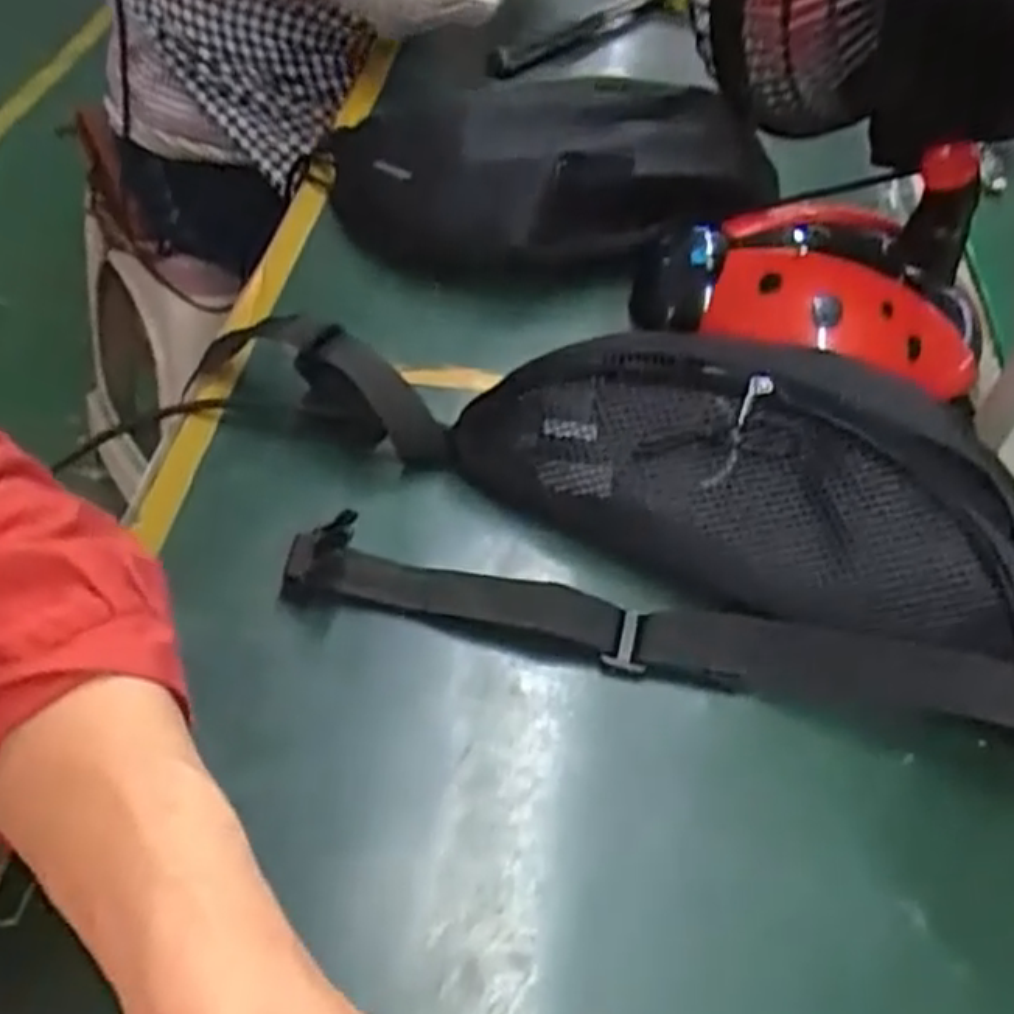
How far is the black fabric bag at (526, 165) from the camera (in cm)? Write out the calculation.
Edge pixels: (330, 199), (776, 168)
True span ≈ 28.0 cm
Apparent span = √((776 − 330)² + (199 − 168)²) = 447 px
Focal length ≈ 1020 px
Depth = focal length × true span ÷ apparent span = 1020 × 28.0 ÷ 447 = 63.9 cm
